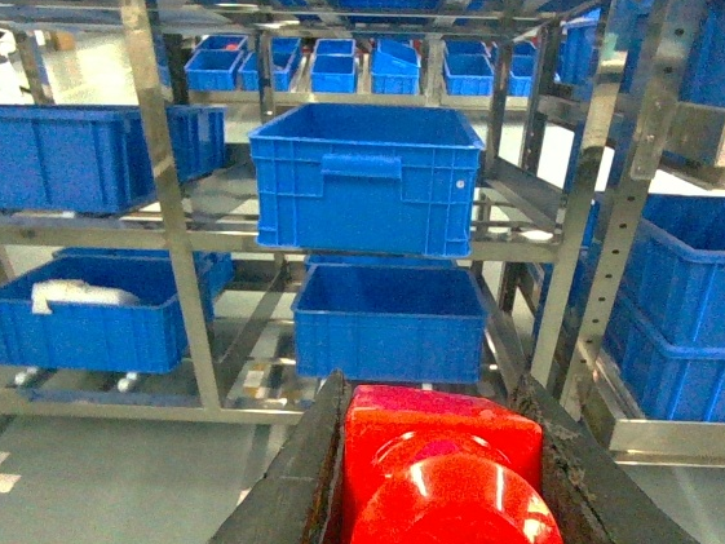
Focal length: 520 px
* **point-to-point distance the spot at (680, 445)–the red block at (445, 472) (millimetres):** 1072
* **distance from the spot at (157, 61) to the spot at (535, 464) (millimetres):** 836
* **estimated depth of the red block at (445, 472) (millimetres):** 68
* **the spot at (495, 41) distance to camera (millimetres):** 1301
* **the spot at (535, 464) z-depth (millimetres):** 75
